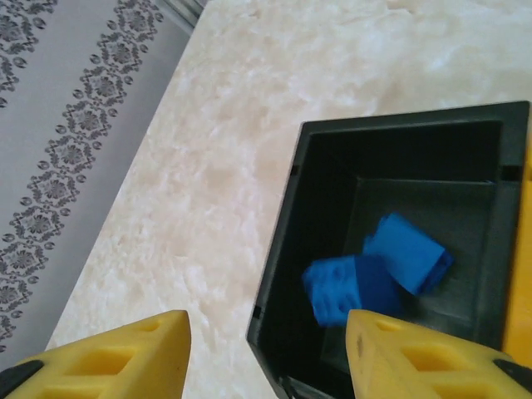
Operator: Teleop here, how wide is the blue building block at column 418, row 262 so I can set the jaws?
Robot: ~31 millimetres.
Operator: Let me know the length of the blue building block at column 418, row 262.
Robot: ~48 millimetres.
